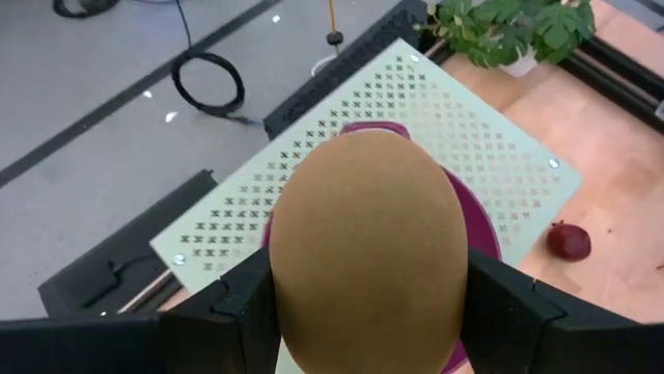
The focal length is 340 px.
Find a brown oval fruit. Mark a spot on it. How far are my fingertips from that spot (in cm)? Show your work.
Where the fingertips would meet: at (365, 249), depth ~ 11.0 cm
Brown oval fruit: at (369, 248), depth ~ 7.2 cm
Ahead = object depth - fingertip depth = 7.2 - 11.0 = -3.8 cm
Right of the fingertips ~ -0.3 cm
Down from the fingertips ~ -0.7 cm
Total distance = sqrt(ahead**2 + right**2 + down**2) = sqrt((-3.8)**2 + (-0.3)**2 + (-0.7)**2) = 3.9 cm
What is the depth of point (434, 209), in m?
0.08
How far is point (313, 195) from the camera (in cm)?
7.7
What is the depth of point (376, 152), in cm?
7.9
